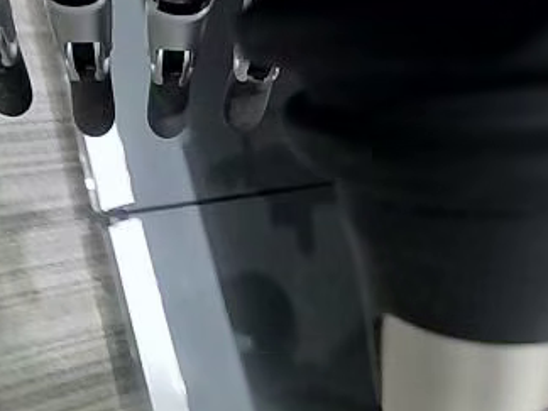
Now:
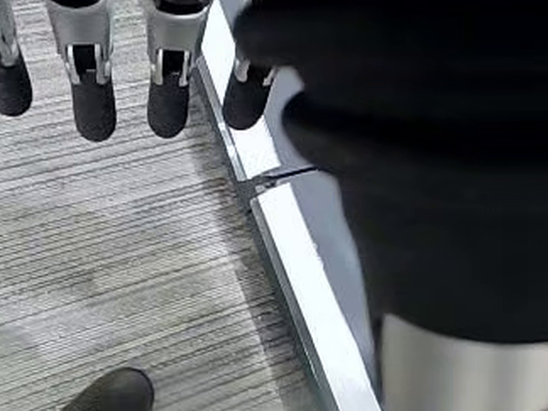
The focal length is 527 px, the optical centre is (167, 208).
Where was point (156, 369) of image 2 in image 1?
out of view
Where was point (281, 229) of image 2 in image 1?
[126, 262]
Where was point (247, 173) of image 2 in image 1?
[103, 205]
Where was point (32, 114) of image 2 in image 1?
out of view
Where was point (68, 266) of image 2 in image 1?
out of view
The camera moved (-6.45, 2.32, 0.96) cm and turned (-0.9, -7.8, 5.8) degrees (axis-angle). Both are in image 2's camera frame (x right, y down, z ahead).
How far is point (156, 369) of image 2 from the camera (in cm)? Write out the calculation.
Same point in image 1: out of view, so can't triangulate
Depth ~ 54.8 cm
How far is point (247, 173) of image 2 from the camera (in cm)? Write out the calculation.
Same point in image 1: (103, 205)
Lens distortion: small
With the camera's turn undone = (103, 205) rotated by (0.9, 7.8, -5.8) degrees = (175, 200)
Disparity in x = 175 - 247 = -72 px
Pixels from centre = 175 - 167 = 8 px
Depth = (focal length * move right - pixels from centre * move ahead) / disparity = (527 * (-6.45) - 8 * 0.96) / (-72) = (-3399.15 - 7.68) / (-72) = -3406.83 / (-72) = 47.3 cm
